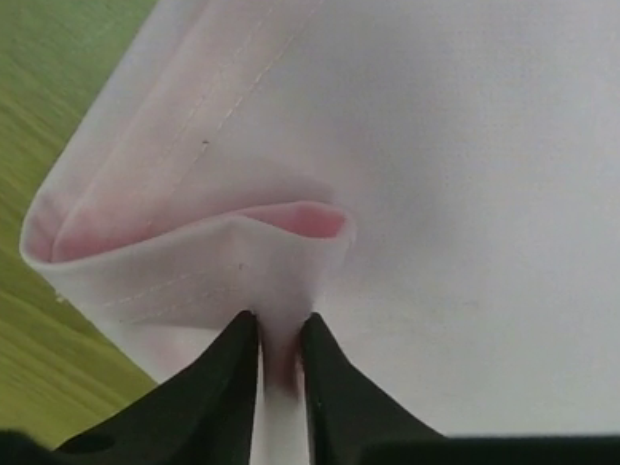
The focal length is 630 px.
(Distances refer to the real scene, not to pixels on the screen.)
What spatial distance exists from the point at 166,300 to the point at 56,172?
41 mm

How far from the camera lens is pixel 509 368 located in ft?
0.553

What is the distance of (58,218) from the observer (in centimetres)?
15.3

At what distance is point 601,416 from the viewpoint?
17.4 cm

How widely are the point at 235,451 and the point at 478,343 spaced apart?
86 millimetres

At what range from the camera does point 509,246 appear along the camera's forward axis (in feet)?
0.501

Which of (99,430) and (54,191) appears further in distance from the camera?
(54,191)

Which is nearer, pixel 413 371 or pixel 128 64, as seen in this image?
pixel 128 64

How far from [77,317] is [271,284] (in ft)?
0.184

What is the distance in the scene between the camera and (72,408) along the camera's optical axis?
18.1 centimetres

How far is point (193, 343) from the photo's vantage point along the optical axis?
0.166 m

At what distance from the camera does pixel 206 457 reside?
0.242ft

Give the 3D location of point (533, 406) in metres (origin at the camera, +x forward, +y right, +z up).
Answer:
(0.174, 0.063, -0.049)

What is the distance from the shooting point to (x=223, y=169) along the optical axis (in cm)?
14.7

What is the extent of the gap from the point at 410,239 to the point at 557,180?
0.119 ft

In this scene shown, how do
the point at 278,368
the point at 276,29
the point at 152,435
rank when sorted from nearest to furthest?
the point at 152,435 < the point at 276,29 < the point at 278,368

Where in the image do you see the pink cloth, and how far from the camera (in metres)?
(553, 148), 0.142 metres

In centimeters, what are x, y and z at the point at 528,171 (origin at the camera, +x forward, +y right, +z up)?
(14.4, 5.0, 1.4)
